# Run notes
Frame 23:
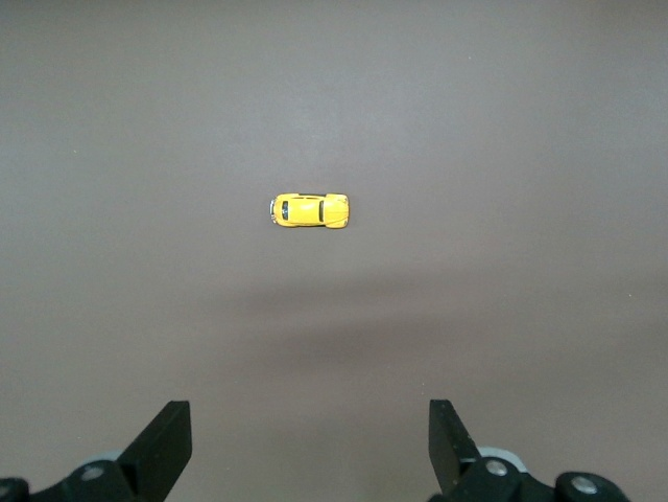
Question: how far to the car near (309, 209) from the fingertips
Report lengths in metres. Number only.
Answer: 0.412

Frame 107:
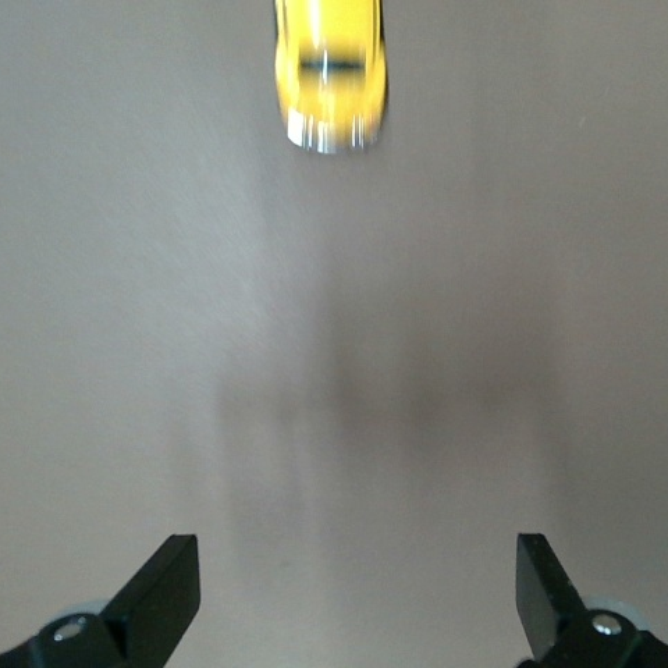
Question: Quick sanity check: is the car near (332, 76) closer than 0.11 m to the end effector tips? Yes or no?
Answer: no

